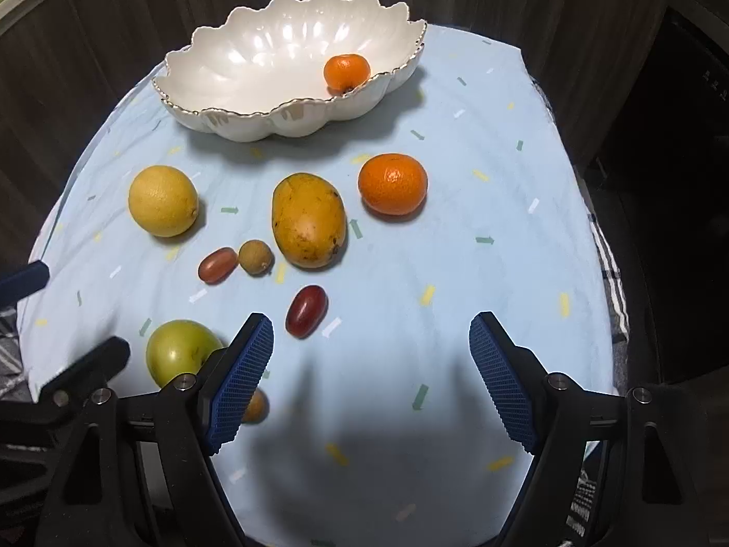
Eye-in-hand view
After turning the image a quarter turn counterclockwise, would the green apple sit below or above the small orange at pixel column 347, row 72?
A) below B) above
A
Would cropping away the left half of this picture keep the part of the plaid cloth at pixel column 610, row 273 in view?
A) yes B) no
A
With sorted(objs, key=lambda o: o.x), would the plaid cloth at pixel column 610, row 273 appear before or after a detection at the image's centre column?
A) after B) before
A
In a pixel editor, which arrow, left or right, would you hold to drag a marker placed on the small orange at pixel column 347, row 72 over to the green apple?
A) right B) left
B
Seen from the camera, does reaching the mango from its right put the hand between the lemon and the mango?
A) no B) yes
A
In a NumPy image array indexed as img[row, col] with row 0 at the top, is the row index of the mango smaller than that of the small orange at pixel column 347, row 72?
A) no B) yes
A
